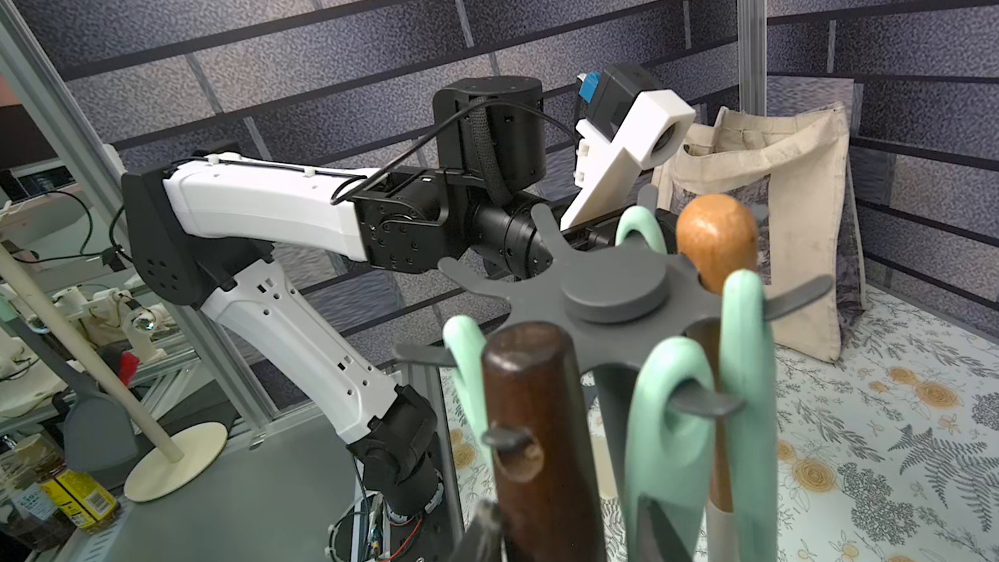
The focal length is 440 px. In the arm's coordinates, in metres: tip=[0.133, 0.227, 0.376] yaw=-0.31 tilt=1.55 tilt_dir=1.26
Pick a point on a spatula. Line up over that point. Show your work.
Spatula: at (533, 421)
Spot straight below the gripper: (565, 525)
Error right in the image ≈ 0.001 m
Error up in the image ≈ -0.002 m
Image right, in the arm's axes = (cos(yaw), sin(yaw)) = (cos(-0.31), sin(-0.31)) = (0.952, -0.305)
Image up, in the arm's axes = (-sin(yaw), cos(yaw)) = (0.305, 0.952)
Move = error right × image right + error up × image up = 0.001 × (0.952, -0.305) + (-0.002) × (0.305, 0.952) = (0.000, -0.002) m
Goal = tip + move = (0.133, 0.227) + (0.000, -0.002) = (0.133, 0.225) m
Length of the move = √(0.000² + (-0.002)²) = 0.002 m
Lined up to begin with (within 0.02 m)? 0.002 < 0.02, so yes
